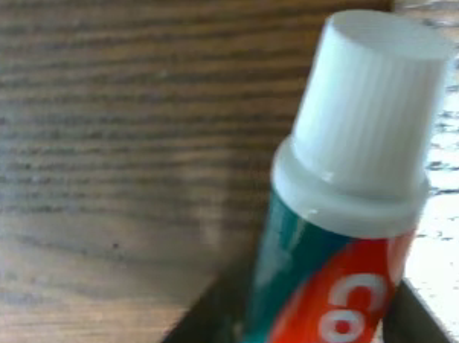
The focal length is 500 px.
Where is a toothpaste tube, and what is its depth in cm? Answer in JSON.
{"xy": [349, 183], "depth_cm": 6.4}
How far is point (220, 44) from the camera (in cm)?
7.1
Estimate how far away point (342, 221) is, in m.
0.06
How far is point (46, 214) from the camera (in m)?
0.09
